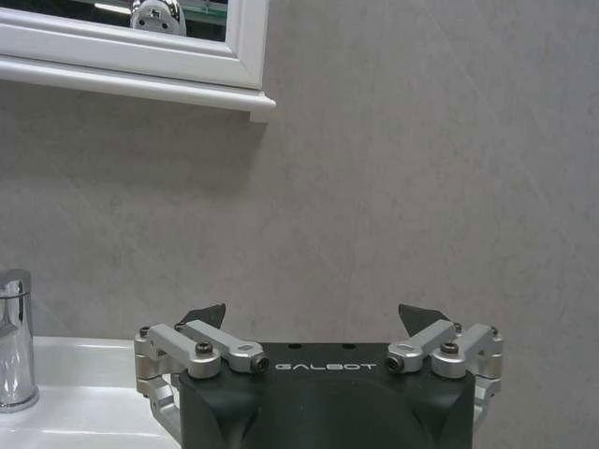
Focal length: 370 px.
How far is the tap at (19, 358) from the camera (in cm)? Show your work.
Real size ~ 19.4 cm
Edge pixels: (19, 269), (19, 410)
Apparent size = 410 - 269 = 141 px
Distance from the camera = focal length * real size / apparent size = 370 * 19.4 / 141 = 50.9 cm
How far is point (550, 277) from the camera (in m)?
0.66
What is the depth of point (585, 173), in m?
0.63
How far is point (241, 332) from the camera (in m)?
0.59
